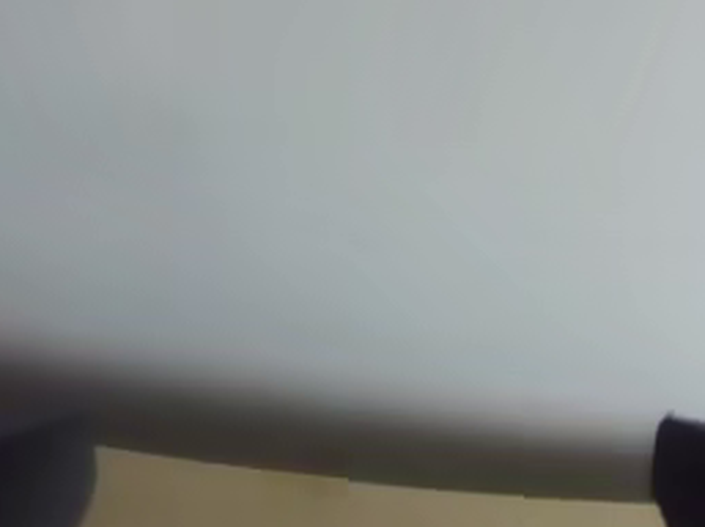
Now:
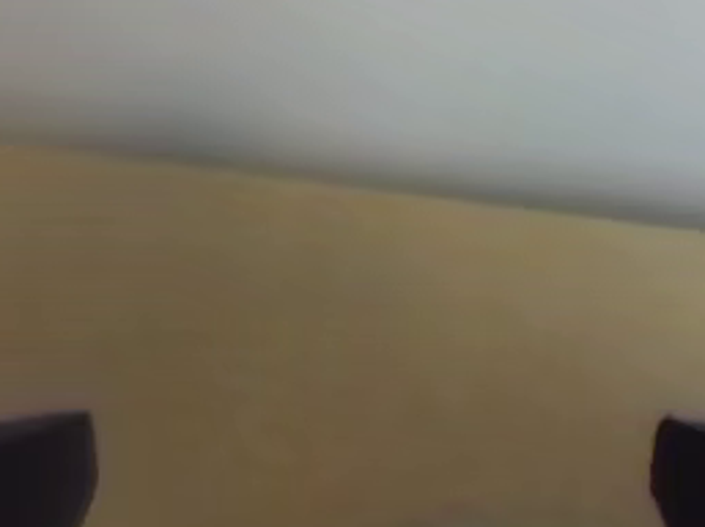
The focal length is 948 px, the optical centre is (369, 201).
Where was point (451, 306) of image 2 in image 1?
out of view
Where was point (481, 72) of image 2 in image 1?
out of view
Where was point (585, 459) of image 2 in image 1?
out of view
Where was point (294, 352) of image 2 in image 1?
out of view
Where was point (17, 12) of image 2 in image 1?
out of view
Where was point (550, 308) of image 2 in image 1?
out of view
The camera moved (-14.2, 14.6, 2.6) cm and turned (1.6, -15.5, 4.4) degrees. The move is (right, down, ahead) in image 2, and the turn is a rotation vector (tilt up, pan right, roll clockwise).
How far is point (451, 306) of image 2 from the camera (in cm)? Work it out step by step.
In image 1: out of view, so can't triangulate
Depth ≈ 43.4 cm
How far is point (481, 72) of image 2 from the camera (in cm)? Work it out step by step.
In image 1: out of view, so can't triangulate
Depth ≈ 58.0 cm
